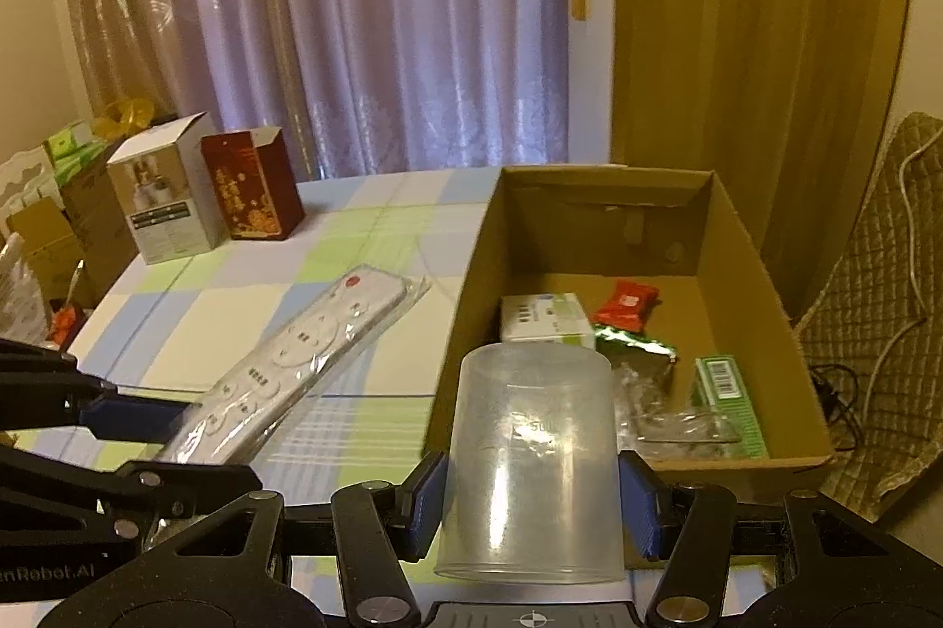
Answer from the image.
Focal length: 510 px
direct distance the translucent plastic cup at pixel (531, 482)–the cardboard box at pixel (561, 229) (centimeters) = 41.9
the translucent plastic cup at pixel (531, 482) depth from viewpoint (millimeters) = 124
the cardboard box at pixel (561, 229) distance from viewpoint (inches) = 20.3
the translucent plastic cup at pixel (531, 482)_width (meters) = 0.044
